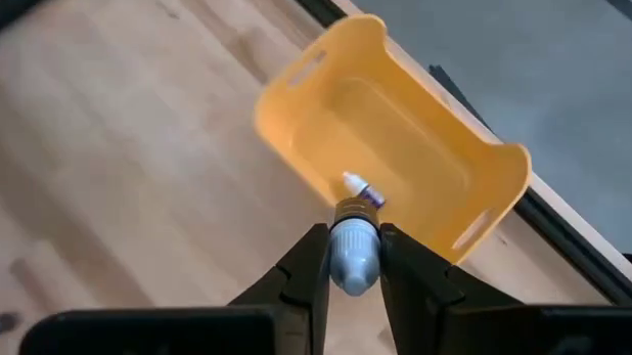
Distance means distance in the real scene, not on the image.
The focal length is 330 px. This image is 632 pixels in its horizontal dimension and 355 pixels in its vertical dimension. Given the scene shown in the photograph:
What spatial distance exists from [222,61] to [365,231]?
324mm

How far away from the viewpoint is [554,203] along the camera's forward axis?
0.31m

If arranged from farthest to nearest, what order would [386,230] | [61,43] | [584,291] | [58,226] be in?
1. [61,43]
2. [58,226]
3. [584,291]
4. [386,230]

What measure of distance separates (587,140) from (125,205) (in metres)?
1.50

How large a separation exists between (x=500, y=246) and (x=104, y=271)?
1.283 feet

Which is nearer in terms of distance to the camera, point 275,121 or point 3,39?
point 275,121

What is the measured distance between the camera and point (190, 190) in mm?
340

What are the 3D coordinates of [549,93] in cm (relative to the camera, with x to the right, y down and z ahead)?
(90.1, -32.3, 124.2)

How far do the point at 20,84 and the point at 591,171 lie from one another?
1.57 meters

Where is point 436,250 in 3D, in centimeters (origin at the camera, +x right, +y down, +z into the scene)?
(10.6, 6.4, 28.8)

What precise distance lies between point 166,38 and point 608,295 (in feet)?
1.72

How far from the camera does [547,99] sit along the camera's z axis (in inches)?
48.69

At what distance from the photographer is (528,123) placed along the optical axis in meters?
1.22

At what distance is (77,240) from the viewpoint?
1.097ft

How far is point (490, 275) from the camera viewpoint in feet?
1.03

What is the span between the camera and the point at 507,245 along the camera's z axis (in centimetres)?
31.8

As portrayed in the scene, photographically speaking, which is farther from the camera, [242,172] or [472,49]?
[472,49]

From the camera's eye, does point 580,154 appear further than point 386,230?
Yes

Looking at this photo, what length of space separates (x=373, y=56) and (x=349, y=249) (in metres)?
0.25

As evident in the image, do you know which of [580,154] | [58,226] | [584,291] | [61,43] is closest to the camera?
[584,291]

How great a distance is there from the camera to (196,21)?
0.38 meters

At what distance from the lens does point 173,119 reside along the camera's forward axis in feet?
1.17

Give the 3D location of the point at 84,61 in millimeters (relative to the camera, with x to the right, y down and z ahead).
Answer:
(-257, -128, 371)
